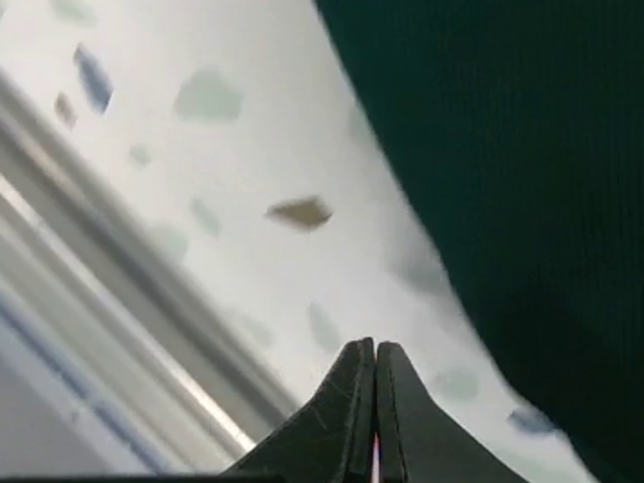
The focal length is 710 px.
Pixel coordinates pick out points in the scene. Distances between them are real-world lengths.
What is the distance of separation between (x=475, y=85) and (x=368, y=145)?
0.094 feet

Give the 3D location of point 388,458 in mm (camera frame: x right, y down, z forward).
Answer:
(8, 27, 87)

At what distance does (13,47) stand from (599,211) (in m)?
0.16

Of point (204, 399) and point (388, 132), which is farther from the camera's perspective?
point (204, 399)

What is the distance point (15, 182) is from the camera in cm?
23.4

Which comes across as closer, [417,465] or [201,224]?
[417,465]

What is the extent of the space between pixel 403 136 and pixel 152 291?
0.363ft

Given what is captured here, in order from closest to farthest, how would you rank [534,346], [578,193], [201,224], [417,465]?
[417,465]
[578,193]
[534,346]
[201,224]

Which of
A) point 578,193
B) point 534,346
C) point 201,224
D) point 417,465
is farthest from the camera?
point 201,224

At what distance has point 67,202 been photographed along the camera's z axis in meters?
0.22

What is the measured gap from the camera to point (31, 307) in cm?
26.8

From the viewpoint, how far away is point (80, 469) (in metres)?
0.32

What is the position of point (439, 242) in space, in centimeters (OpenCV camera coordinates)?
(2.6, 0.0, 15.3)

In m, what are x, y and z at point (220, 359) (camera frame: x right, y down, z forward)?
(-0.031, 0.037, 0.223)

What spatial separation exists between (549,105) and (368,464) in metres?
0.07

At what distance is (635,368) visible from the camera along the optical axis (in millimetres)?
135

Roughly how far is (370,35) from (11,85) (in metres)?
0.12

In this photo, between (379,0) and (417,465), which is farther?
(379,0)

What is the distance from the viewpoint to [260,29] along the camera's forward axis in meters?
0.15

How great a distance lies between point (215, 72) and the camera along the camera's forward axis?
16.5 cm

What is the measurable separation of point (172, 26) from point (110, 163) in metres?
0.05

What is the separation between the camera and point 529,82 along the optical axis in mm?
125

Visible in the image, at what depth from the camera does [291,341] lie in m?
0.20
